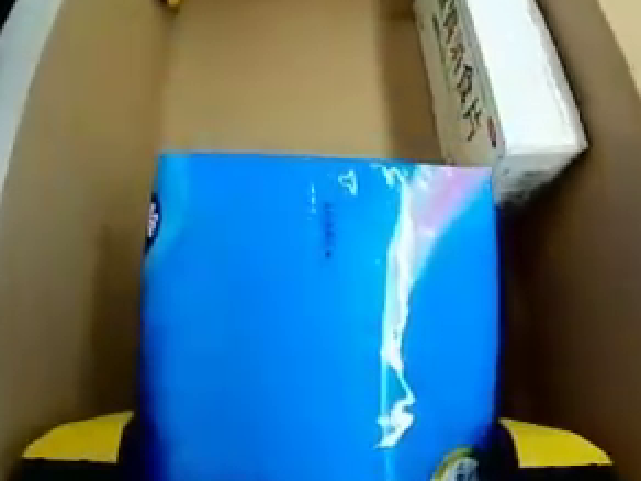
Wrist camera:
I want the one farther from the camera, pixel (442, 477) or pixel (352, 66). pixel (352, 66)
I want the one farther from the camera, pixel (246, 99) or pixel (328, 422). pixel (246, 99)
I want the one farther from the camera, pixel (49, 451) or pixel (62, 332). pixel (62, 332)
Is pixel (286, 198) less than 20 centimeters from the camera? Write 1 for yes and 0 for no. 1
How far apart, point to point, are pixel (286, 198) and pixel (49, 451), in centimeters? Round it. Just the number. 8
